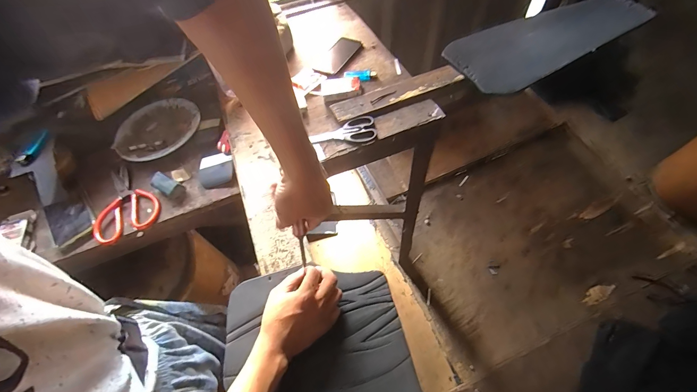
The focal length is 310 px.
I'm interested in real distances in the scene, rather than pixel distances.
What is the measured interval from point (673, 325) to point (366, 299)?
122.6 centimetres

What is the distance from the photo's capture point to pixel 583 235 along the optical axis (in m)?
1.300

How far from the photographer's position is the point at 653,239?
1.246 metres

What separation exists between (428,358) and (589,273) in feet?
2.367

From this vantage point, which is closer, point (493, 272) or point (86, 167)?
point (86, 167)

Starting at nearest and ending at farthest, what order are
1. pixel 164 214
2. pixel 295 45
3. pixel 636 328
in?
pixel 164 214 → pixel 295 45 → pixel 636 328

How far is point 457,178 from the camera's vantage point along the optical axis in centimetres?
150.4

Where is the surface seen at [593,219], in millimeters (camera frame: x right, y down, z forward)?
(1055, 102, 1326)

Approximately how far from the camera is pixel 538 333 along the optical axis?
1125mm

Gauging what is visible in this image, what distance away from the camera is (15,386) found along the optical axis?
157 mm

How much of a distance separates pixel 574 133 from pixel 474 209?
0.649 m

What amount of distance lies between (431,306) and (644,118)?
1.655 meters

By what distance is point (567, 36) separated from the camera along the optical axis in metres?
0.739

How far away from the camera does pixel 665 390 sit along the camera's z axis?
0.910m

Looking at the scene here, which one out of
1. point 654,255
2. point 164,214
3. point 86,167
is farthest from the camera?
point 654,255

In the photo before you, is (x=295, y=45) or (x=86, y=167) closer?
(x=86, y=167)

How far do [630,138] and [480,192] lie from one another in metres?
1.033

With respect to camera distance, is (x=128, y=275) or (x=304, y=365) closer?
(x=304, y=365)

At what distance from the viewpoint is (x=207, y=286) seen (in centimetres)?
104.6

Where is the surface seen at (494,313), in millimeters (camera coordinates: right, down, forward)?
(563, 453, 1190)

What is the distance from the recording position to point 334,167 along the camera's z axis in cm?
67.8

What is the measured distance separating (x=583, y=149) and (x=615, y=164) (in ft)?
0.568

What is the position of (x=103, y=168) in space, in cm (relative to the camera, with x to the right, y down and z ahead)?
(-56.0, -6.4, 70.5)
